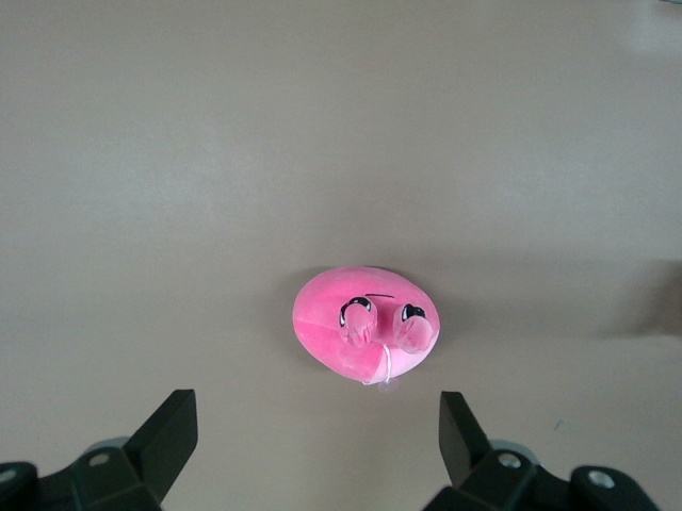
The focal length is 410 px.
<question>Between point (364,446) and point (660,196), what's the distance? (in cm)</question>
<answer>59.3</answer>
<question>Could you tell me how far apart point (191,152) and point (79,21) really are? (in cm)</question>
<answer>22.5</answer>
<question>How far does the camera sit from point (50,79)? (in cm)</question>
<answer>56.2</answer>
